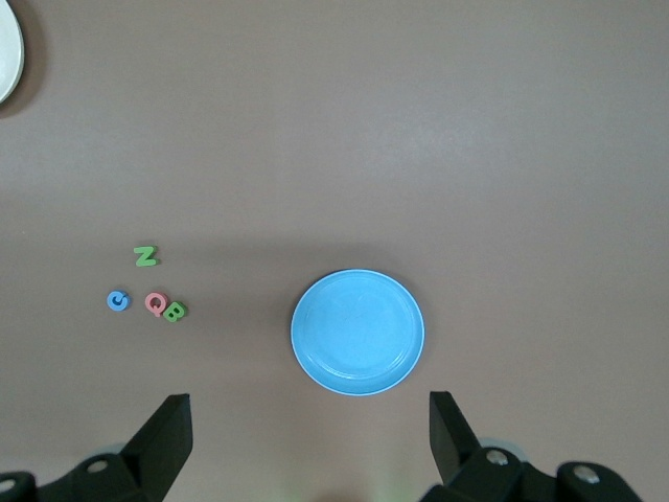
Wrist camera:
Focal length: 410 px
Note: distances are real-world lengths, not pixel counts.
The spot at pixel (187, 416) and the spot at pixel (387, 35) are 555 mm apart.
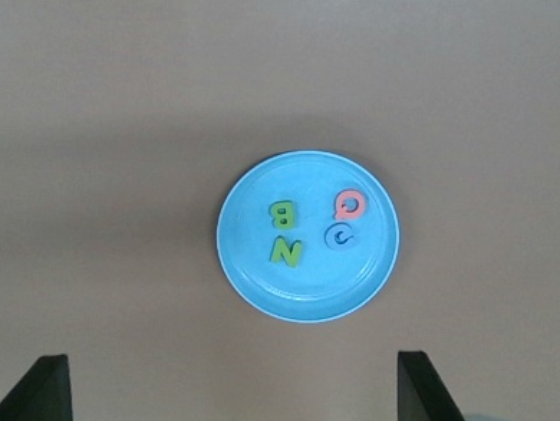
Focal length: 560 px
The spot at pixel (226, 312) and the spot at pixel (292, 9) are 351 mm apart.
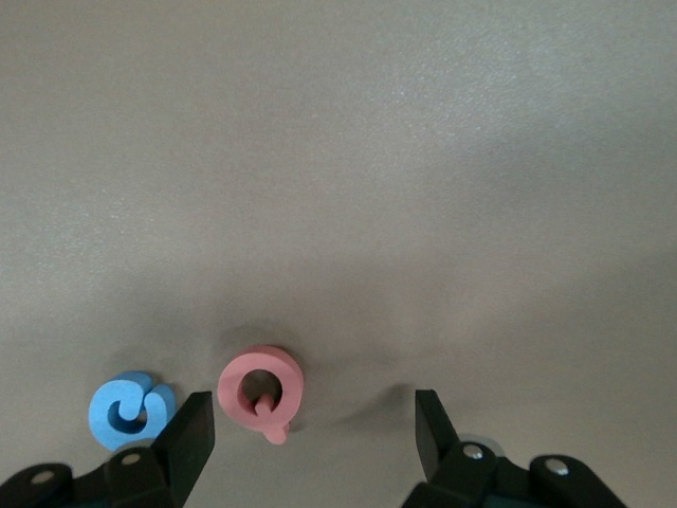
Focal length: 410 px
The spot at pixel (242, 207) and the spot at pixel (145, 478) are 94 mm apart.
